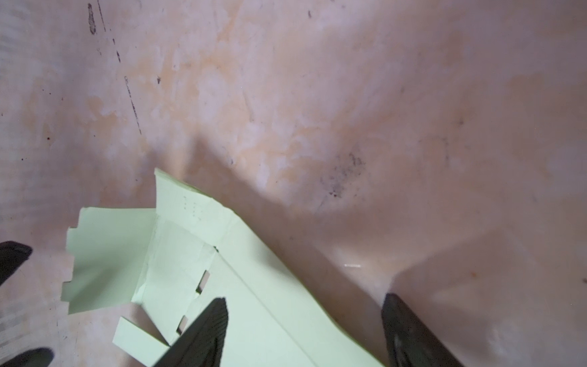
Along the camera's viewing axis, pixel (457,31) is 0.075 m out.
Between pixel (457,31) and pixel (161,351), the distance is 0.260 m.
In this image, the depth of pixel (459,270) is roughly 0.082 m.
